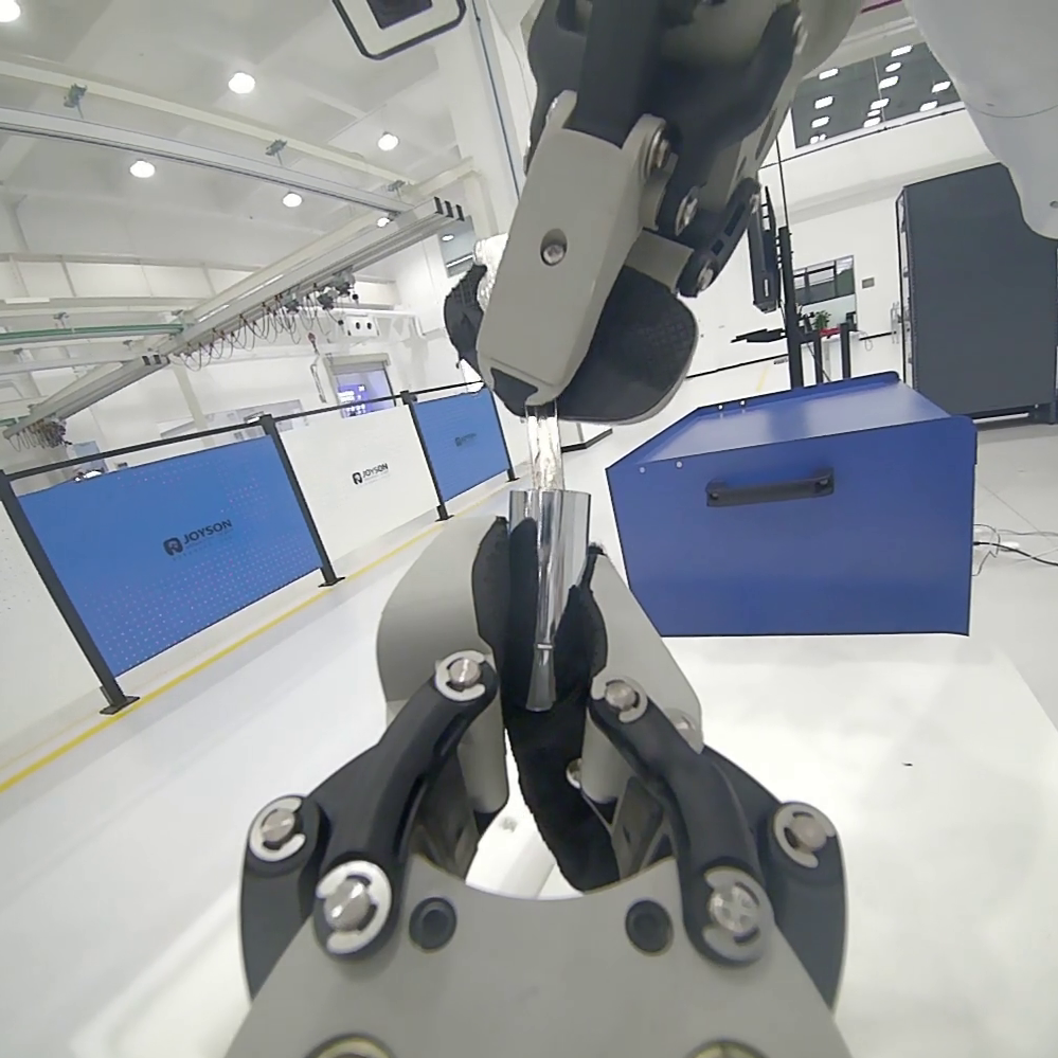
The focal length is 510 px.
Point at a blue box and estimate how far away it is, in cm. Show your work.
Pixel: (802, 510)
Edges: (613, 505), (972, 503)
Size in the image = sqrt((972 - 613)^2 + (505 - 503)^2) = 359 px
Actual size ≈ 40.1 cm
Distance = focal length * actual size / size in the image = 510 * 40.1 / 359 = 57.0 cm
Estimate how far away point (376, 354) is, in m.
6.57
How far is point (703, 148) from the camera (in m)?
0.09
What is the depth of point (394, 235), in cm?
519.6
